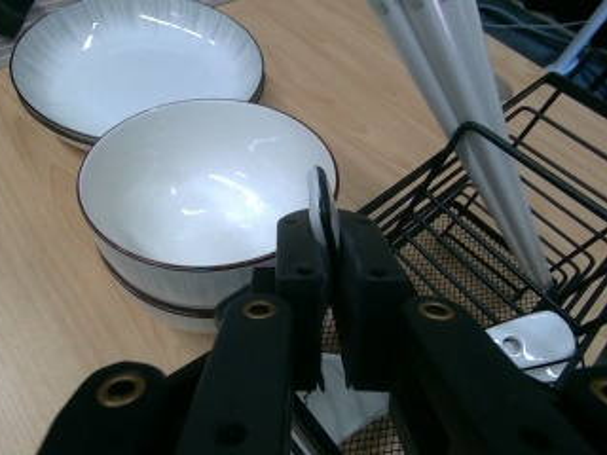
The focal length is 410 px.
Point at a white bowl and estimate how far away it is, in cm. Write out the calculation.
Position in the image: (112, 57)
Edges: (17, 92), (244, 30)
Size in the image = sqrt((244 - 17)^2 + (92 - 30)^2) = 235 px
Real size ≈ 17.7 cm
Distance from the camera = focal length * real size / size in the image = 410 * 17.7 / 235 = 30.9 cm
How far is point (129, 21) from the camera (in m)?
0.35
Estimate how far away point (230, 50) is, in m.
0.35
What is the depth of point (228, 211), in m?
0.22
